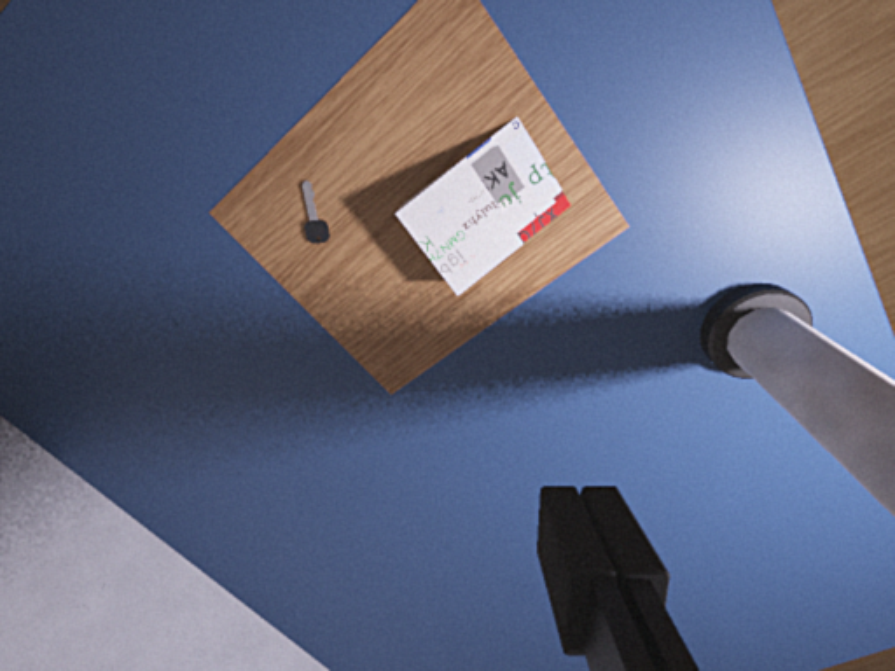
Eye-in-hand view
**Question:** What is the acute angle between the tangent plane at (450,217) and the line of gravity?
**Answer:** 72 degrees

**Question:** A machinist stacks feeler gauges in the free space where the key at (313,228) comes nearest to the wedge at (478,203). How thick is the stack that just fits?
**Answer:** 3 inches

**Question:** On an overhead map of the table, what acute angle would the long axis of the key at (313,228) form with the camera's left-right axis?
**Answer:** 85 degrees

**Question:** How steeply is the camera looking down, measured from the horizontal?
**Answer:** 64 degrees

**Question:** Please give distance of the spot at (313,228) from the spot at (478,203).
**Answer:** 6 inches

